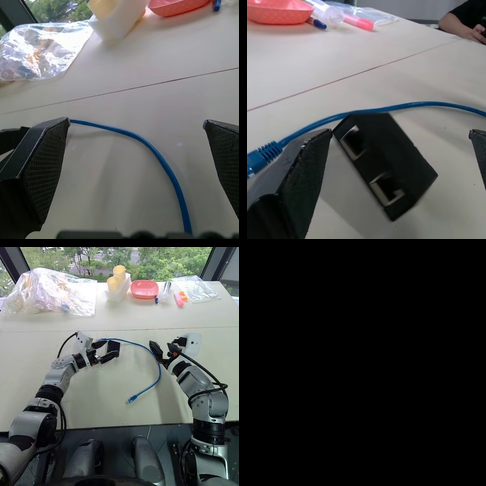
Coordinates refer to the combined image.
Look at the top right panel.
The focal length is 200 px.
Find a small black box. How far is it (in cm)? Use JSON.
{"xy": [384, 163], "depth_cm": 10.4}
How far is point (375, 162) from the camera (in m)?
0.10
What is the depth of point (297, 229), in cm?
6.4
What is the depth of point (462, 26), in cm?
88.1
